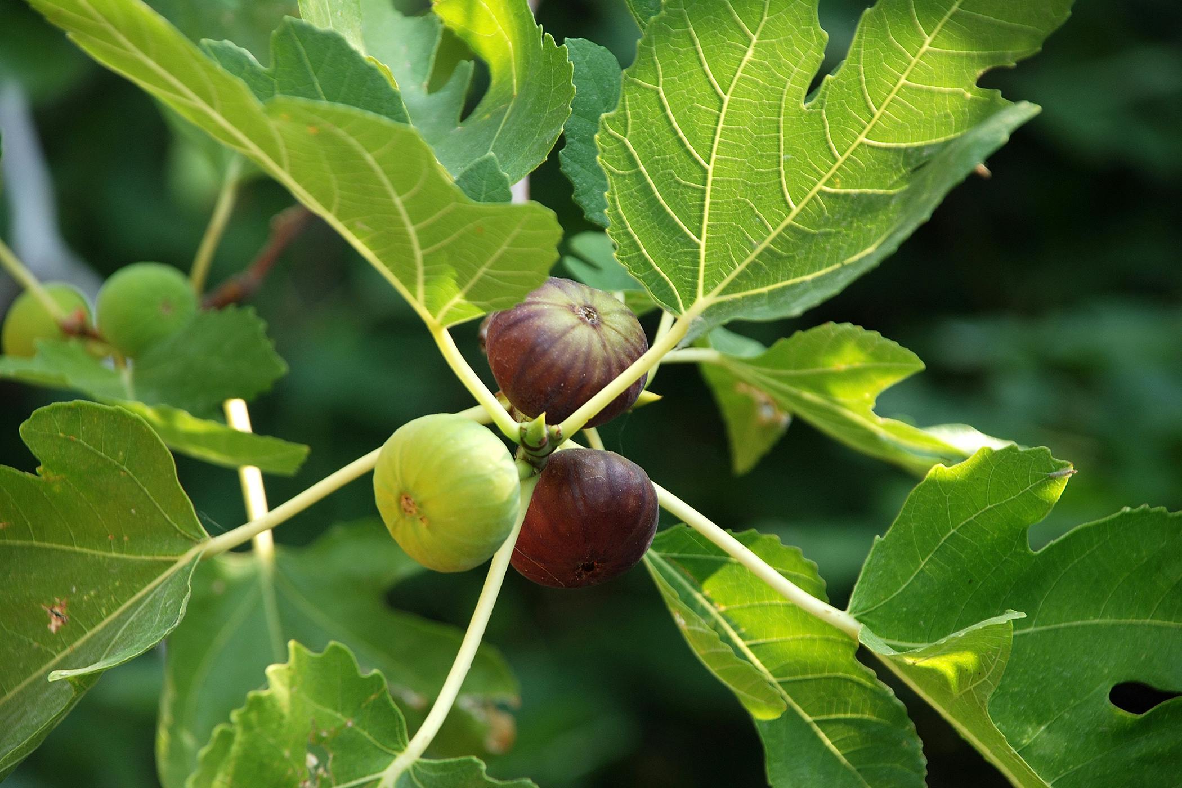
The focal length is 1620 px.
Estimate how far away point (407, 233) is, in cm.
41.1
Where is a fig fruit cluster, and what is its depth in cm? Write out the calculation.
Pixel: (480, 473)
Endpoints: (461, 569), (612, 298)
Span in pixels = √((612 − 461)² + (569 − 298)²) = 310 px
True span ≈ 8.5 cm
Depth = focal length × true span ÷ span in pixels = 1620 × 8.5 ÷ 310 = 44.4 cm
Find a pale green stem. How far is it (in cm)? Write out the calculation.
Pixel: (308, 497)
Endpoints: (194, 550), (482, 408)
Span in pixels = √((482 − 194)² + (550 − 408)²) = 321 px
True span ≈ 8.8 cm
Depth = focal length × true span ÷ span in pixels = 1620 × 8.8 ÷ 321 = 44.4 cm
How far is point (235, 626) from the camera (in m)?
0.629
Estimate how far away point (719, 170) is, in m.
0.440
